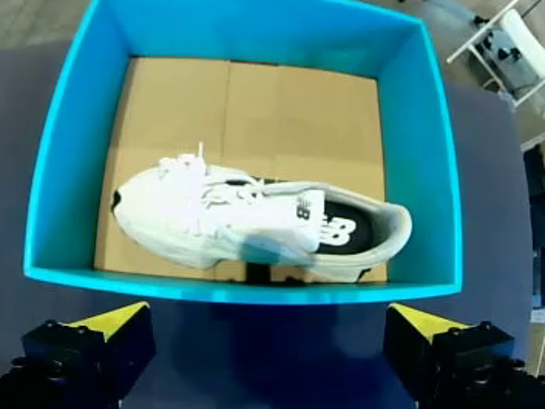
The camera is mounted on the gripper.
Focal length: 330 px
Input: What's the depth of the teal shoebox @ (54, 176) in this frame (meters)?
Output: 0.239 m
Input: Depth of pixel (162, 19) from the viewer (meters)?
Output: 0.320 m
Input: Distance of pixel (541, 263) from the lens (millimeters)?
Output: 1032 mm
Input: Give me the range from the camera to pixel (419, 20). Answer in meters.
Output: 0.307 m
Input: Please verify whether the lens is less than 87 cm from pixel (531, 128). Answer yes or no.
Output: No
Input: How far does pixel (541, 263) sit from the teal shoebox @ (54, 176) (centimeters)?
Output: 159.0 cm
